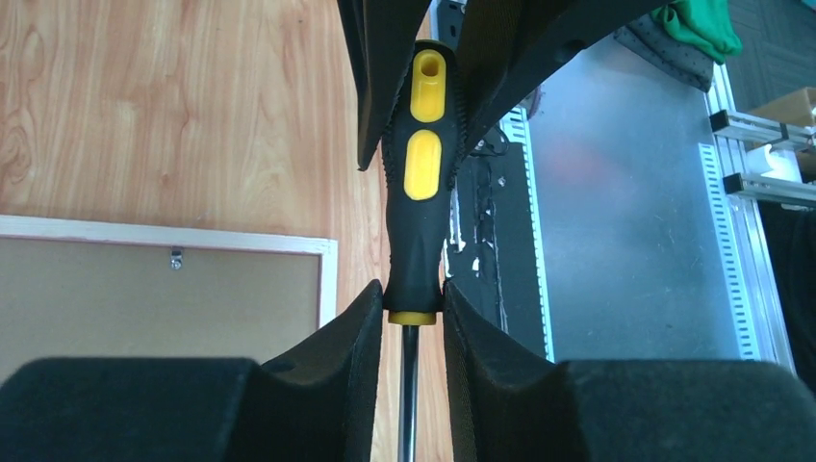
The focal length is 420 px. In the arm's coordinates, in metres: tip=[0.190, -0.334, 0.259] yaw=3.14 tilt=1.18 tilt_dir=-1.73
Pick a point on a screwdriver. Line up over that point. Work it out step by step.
Screwdriver: pixel (423, 137)
Spot straight below the gripper: (413, 287)
Error right in the picture ≈ -0.006 m, ignoring height (the point only appears right of the landing spot because of the viewpoint)
Error up in the picture ≈ 0.046 m
Picture right, in the arm's axes = (cos(yaw), sin(yaw)) = (cos(3.14), sin(3.14)) = (-1.000, 0.002)
Picture up, in the arm's axes = (-sin(yaw), cos(yaw)) = (-0.002, -1.000)
Move = error right · picture right + error up · picture up = -0.006 · (-1.000, 0.002) + 0.046 · (-0.002, -1.000) = (0.006, -0.046) m
New position = tip + move = (0.190, -0.334) + (0.006, -0.046) = (0.196, -0.380) m
Length of the move = √(0.006² + (-0.046)²) = 0.046 m
Lined up to begin with (within 0.02 m)? 0.046 ≥ 0.02, so no
